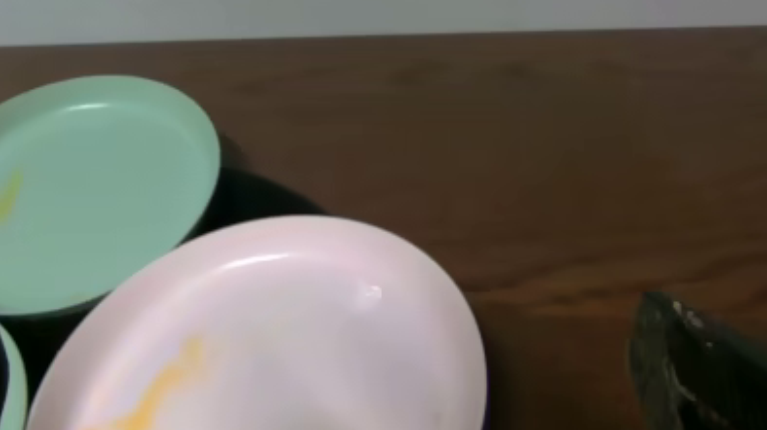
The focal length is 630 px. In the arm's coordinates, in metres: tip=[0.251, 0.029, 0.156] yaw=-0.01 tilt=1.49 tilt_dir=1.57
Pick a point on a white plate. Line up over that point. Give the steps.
White plate: pixel (275, 360)
Spot straight below the gripper: below the image
Error right in the image ≈ -0.022 m
Error up in the image ≈ 0.124 m
Image right, in the arm's axes = (cos(yaw), sin(yaw)) = (cos(-0.01), sin(-0.01)) = (1.000, -0.010)
Image up, in the arm's axes = (-sin(yaw), cos(yaw)) = (0.010, 1.000)
Move = error right · image right + error up · image up = -0.022 · (1.000, -0.010) + 0.124 · (0.010, 1.000) = (-0.021, 0.124) m
Target = tip + move = (0.251, 0.029) + (-0.021, 0.124) = (0.230, 0.153) m
Distance to move = √((-0.021)² + 0.124²) = 0.126 m
Already lined up (within 0.02 m)? 0.126 ≥ 0.02, so no
